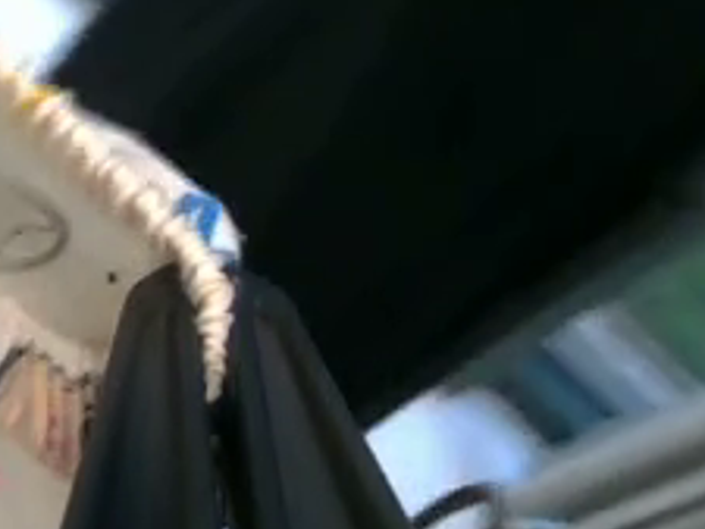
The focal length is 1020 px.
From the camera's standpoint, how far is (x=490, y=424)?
147.0cm

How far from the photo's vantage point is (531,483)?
1388mm

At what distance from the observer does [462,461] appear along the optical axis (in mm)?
1407

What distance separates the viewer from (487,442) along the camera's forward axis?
56.99 inches
